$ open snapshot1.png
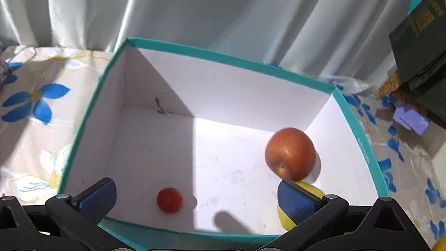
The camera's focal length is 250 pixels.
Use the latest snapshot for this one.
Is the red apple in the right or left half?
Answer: right
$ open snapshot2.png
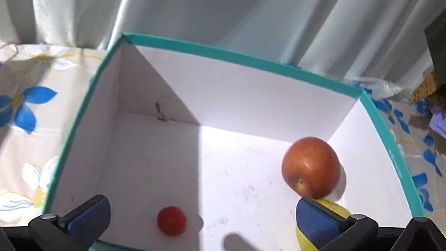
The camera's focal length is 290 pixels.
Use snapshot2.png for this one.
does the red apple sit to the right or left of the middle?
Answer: right
